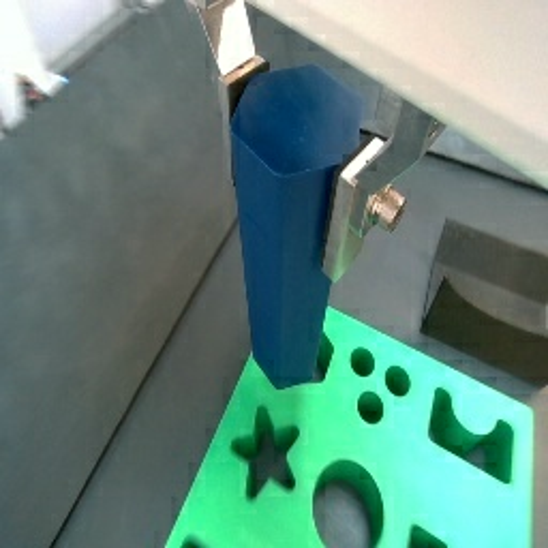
**From where this photo was taken, how far away is the spot at (514, 298)? Give it in meters.**
Roughly 0.37 metres from the viewpoint.

**As seen in the photo, which lies farther from the camera: the spot at (281, 262) or the spot at (18, 394)?**
Looks like the spot at (18, 394).

**In this picture, how far from the camera is the spot at (311, 527)? Give it in meters.**
0.24 metres.

**What's the distance from my viewpoint to the spot at (170, 364)? Give it in meters.**
Looks like 0.36 metres.

**How far is the spot at (292, 364) from me, looking through this camera? Give it in meters.**
I'd estimate 0.21 metres.

**So is the spot at (112, 281) further from the camera than 0.6 metres, would you say? Write 1 for yes and 0 for no.**
0

